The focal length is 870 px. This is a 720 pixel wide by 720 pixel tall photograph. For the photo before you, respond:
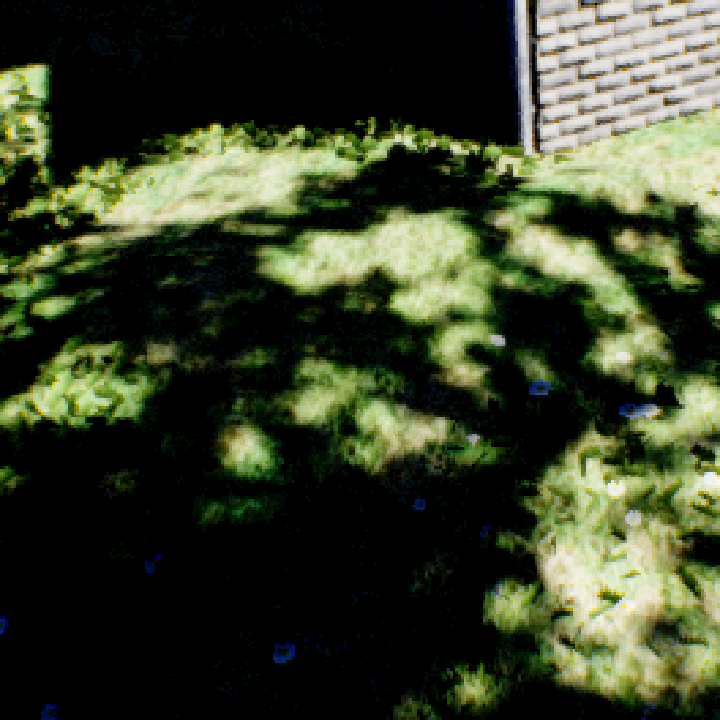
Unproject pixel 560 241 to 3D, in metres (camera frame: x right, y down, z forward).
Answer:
(1.06, -0.63, 4.41)

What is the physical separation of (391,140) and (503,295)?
76.9 inches

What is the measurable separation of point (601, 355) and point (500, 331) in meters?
0.47

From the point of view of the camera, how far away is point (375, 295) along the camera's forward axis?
4213 mm

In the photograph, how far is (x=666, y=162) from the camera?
4.88 m

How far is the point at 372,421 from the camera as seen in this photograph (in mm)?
3730

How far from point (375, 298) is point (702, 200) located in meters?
1.91

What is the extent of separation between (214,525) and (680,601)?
1.79 metres

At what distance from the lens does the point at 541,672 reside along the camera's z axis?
10.2 ft

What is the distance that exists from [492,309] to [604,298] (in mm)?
557

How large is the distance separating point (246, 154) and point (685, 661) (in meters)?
4.27

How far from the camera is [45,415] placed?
161 inches

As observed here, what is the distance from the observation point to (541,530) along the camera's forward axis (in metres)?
3.45

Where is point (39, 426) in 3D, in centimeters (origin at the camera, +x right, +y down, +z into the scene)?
(-140, 27, 406)

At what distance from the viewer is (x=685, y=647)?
121 inches

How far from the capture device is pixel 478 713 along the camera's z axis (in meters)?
3.05

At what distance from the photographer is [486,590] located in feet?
10.9

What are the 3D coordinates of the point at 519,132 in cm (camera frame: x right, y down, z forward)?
(104, -148, 542)
